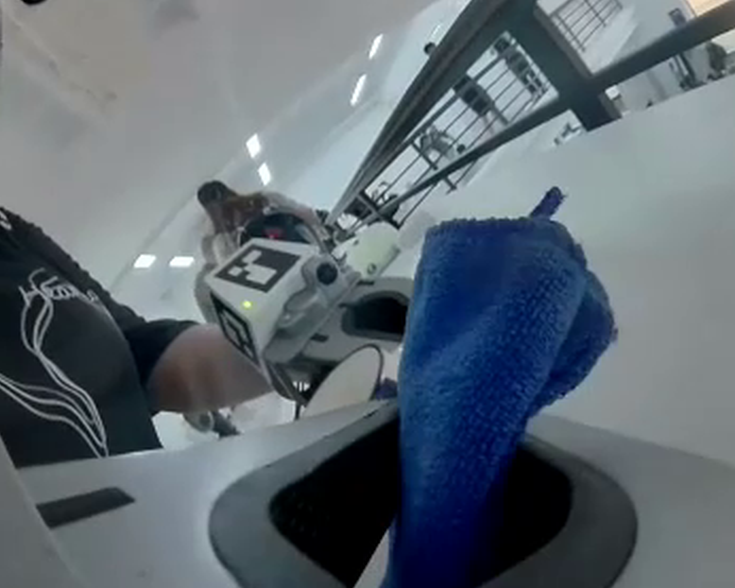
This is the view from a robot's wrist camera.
Tell me which of the surface at (689, 270) and the surface at (413, 514) is more distant from the lens. the surface at (689, 270)
How far does the surface at (374, 340) lie from the point of view of this shot? In mm, please. 210 mm
closest to cam between the surface at (204, 24) and the surface at (585, 414)? the surface at (585, 414)
